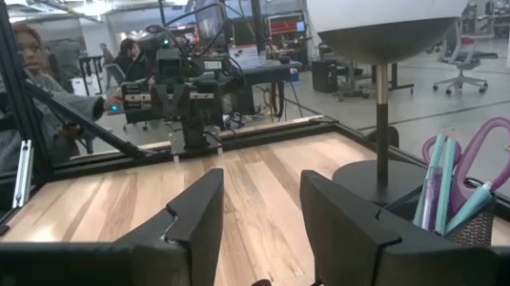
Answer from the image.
claw alignment to the organizer located at (471,234):
0.190 m right, then 0.119 m down
fingertip-to-purple-handled scissors located at (462,192) displacement:
0.197 m right, then 0.095 m down, then 0.144 m forward
remaining fingertip advance to the organizer located at (471,234):
0.115 m
